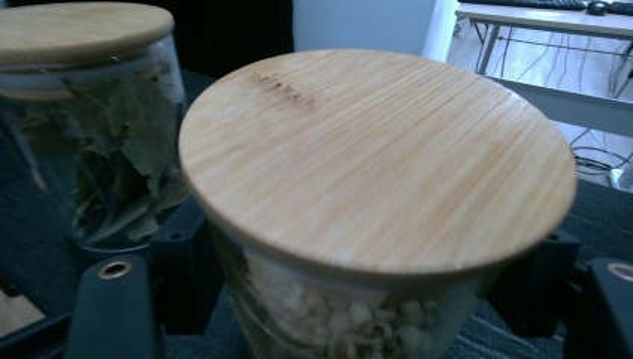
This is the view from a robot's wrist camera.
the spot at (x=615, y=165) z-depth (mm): 1702
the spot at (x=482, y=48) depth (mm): 1466
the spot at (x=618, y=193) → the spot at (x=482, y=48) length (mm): 1541
